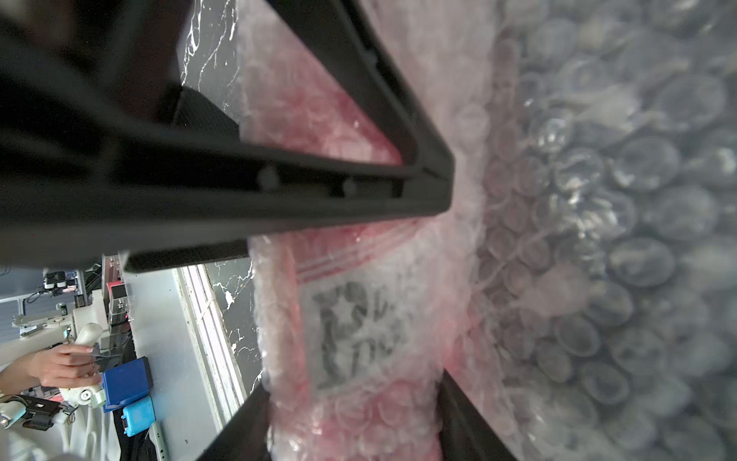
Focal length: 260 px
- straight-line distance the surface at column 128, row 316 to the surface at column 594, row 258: 86cm.
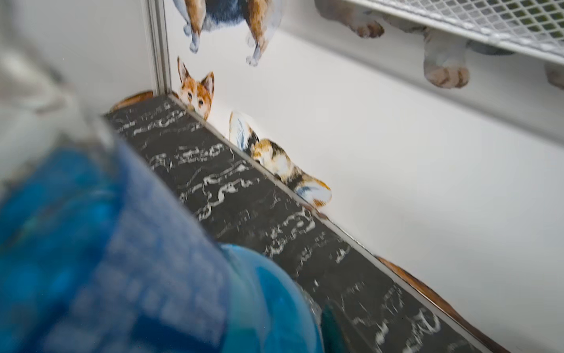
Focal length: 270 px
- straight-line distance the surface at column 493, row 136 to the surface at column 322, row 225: 26cm.
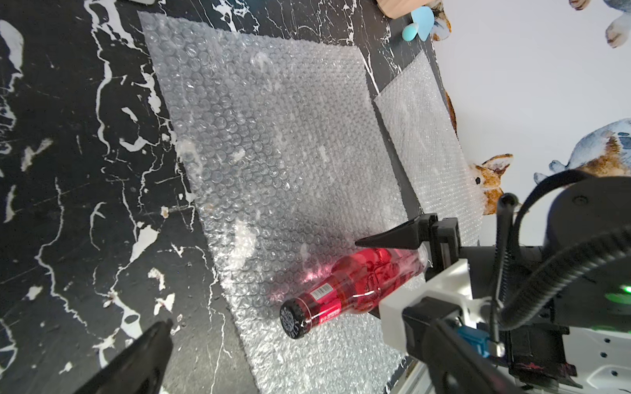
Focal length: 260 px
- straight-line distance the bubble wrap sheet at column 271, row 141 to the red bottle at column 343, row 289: 15cm.
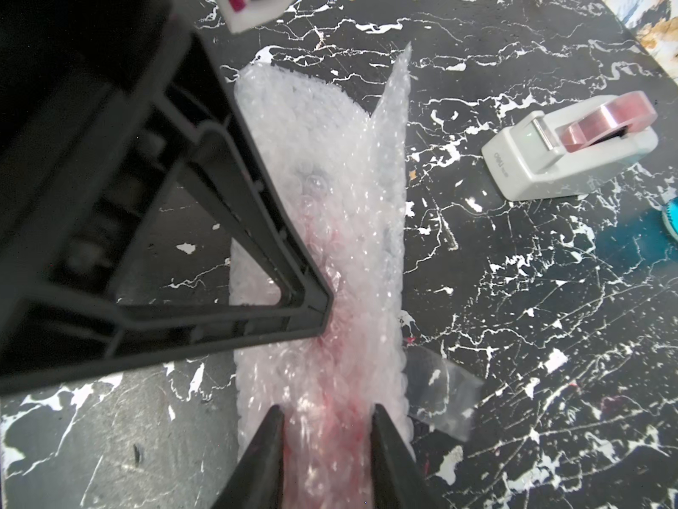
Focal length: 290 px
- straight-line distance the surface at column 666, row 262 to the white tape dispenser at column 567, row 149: 14cm.
